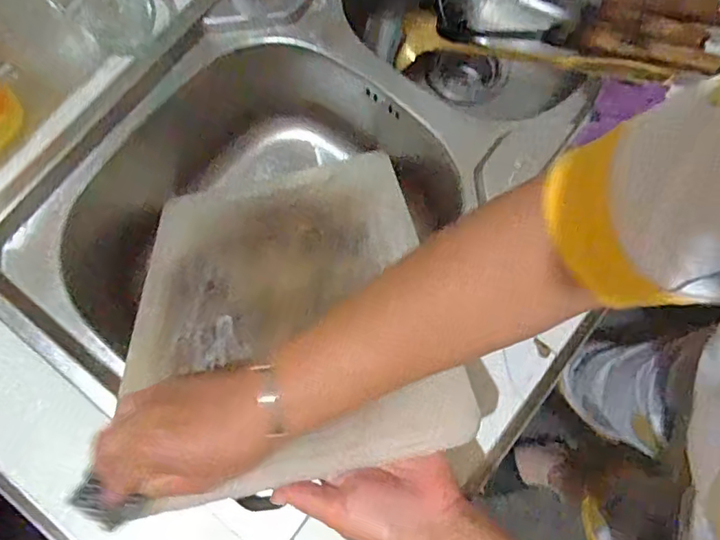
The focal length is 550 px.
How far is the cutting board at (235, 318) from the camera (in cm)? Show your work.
Endpoints: (141, 501), (479, 424)
Physical size ~ 32.4 cm
Size in the image = sqrt((479 - 141)**2 + (501 - 424)**2) = 347 px
Depth = focal length * physical size / size in the image = 550 * 32.4 / 347 = 51.4 cm
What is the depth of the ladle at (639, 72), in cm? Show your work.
Endpoints: (395, 59), (676, 72)
Physical size ~ 29.6 cm
Size in the image = sqrt((676 - 395)**2 + (72 - 59)**2) = 281 px
Depth = focal length * physical size / size in the image = 550 * 29.6 / 281 = 57.9 cm
